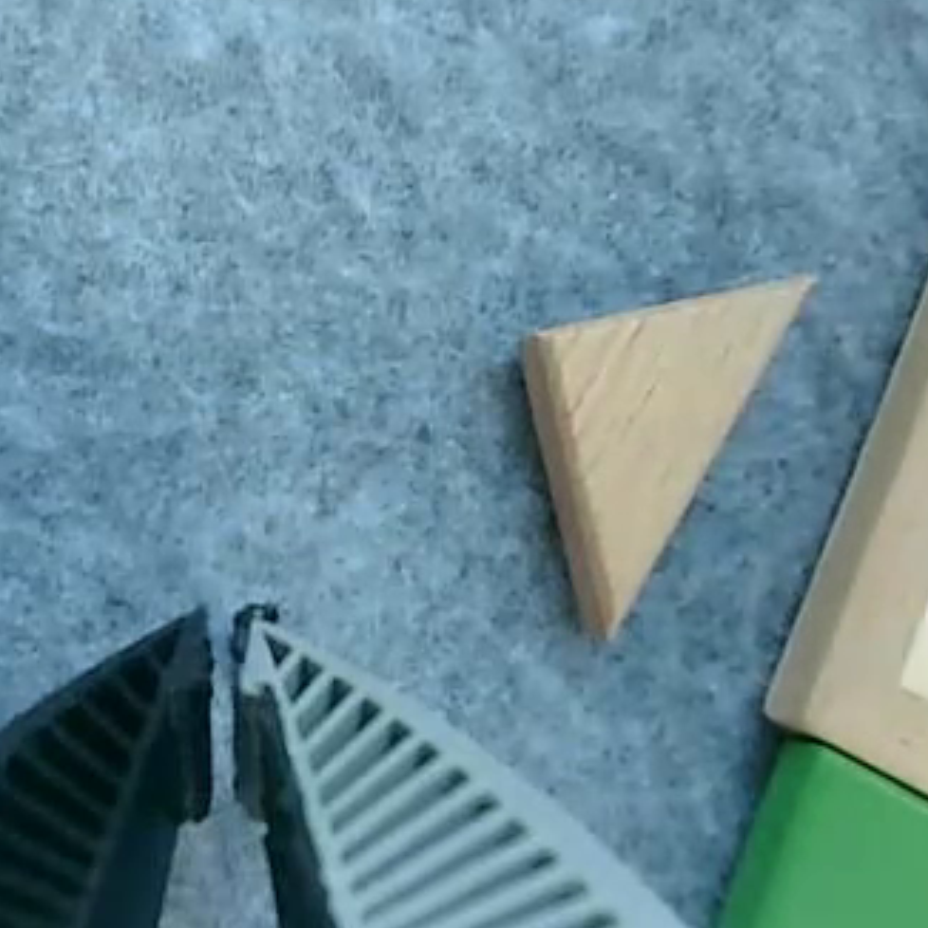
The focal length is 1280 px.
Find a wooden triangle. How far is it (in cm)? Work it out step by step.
Pixel: (639, 394)
Edge pixels: (524, 355), (709, 460)
Apparent span = sqrt((709 - 524)**2 + (460 - 355)**2) = 213 px
Physical span ~ 2.3 cm
Depth = focal length * physical span / apparent span = 1280 * 2.3 / 213 = 13.8 cm
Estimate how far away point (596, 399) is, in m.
0.139
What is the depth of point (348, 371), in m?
0.143
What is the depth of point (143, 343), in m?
0.139
